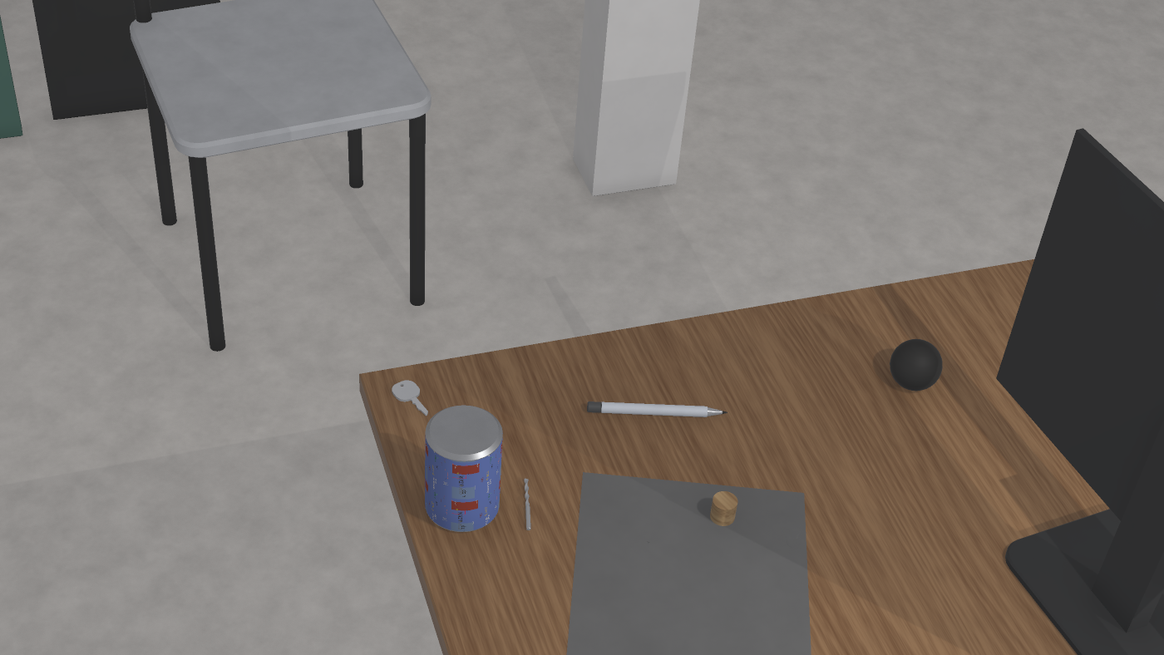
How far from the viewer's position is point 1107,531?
169.2 cm

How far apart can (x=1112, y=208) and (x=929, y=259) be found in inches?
72.71

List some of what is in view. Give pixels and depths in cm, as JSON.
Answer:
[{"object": "ball", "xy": [915, 365], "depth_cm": 180.3}]

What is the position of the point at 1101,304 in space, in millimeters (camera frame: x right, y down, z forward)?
(484, -21, 1559)

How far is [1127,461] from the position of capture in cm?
157.8

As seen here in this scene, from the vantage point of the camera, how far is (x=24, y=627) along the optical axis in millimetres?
2543

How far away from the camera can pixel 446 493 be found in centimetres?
161.0

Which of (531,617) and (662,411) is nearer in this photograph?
(531,617)

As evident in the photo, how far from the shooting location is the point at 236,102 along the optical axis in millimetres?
2801

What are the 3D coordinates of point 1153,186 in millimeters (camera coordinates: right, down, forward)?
(1223, -302, 3582)

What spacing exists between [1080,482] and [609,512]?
50.1cm

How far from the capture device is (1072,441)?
5.409ft

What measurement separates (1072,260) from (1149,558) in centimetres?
28.5

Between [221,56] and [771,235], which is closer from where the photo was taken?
[221,56]

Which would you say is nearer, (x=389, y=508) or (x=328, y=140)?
(x=389, y=508)

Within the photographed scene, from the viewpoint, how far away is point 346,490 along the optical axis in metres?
2.790

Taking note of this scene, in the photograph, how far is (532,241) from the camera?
3307mm

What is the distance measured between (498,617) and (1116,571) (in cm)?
58.7
